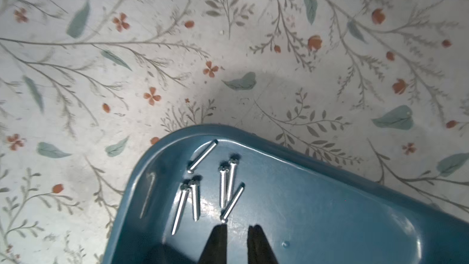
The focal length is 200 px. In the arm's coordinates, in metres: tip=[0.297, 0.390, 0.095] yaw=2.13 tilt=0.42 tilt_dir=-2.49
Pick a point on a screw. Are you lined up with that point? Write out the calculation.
Screw: at (224, 169)
Going straight down, the gripper lands at: (245, 179)
Gap right in the picture: about -0.017 m
Gap up in the picture: about 0.008 m
Picture right, in the arm's axes = (cos(yaw), sin(yaw)) = (cos(2.13), sin(2.13)) = (-0.531, 0.848)
Picture up, in the arm's axes = (-sin(yaw), cos(yaw)) = (-0.848, -0.531)
Move = gap right * picture right + gap up * picture up = -0.017 * (-0.531, 0.848) + 0.008 * (-0.848, -0.531) = (0.002, -0.019) m
Target = tip + move = (0.297, 0.390) + (0.002, -0.019) = (0.299, 0.371) m
Distance to move = sqrt(0.002^2 + (-0.019)^2) = 0.019 m
Lined up (within 0.02 m)? 0.019 < 0.02, so yes
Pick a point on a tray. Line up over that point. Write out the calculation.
Tray: at (362, 246)
Going straight down, the gripper lands at: (245, 179)
Gap right in the picture: about 0.104 m
Gap up in the picture: about -0.054 m
Picture right, in the arm's axes = (cos(yaw), sin(yaw)) = (cos(2.13), sin(2.13)) = (-0.531, 0.848)
Picture up, in the arm's axes = (-sin(yaw), cos(yaw)) = (-0.848, -0.531)
Move = gap right * picture right + gap up * picture up = 0.104 * (-0.531, 0.848) + (-0.054) * (-0.848, -0.531) = (-0.009, 0.117) m
Target = tip + move = (0.297, 0.390) + (-0.009, 0.117) = (0.288, 0.507) m
Distance to move = sqrt((-0.009)^2 + 0.117^2) = 0.117 m
Already lined up (within 0.02 m)? 0.117 >= 0.02, so no
